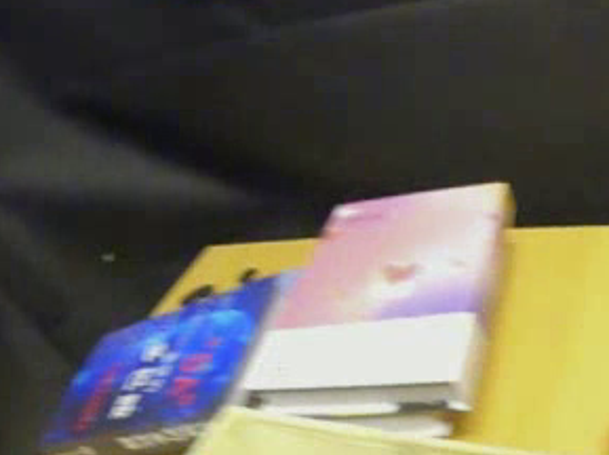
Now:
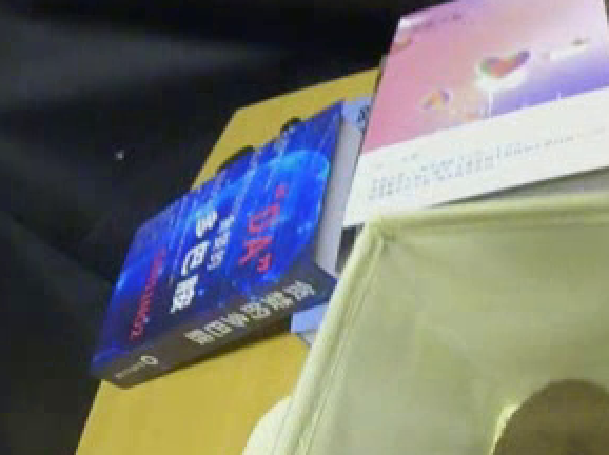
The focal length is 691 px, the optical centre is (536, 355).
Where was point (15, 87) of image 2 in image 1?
[30, 175]
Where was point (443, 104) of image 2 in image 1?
[341, 300]
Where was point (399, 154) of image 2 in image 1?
[296, 338]
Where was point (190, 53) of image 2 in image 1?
[184, 182]
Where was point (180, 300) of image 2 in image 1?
[119, 410]
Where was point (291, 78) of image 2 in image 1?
[259, 228]
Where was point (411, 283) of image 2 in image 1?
[249, 454]
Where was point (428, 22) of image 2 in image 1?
[358, 216]
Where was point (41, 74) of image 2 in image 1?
[54, 170]
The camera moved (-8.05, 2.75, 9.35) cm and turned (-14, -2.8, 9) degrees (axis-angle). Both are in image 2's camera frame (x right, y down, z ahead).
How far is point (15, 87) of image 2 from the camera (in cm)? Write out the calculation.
Match in image 1: (30, 175)
Lens distortion: too large to triangulate
Depth by eye: about 62.4 cm
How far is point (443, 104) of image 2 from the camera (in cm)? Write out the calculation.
Match in image 1: (341, 300)
Lens distortion: too large to triangulate
Depth by eye: about 39.0 cm
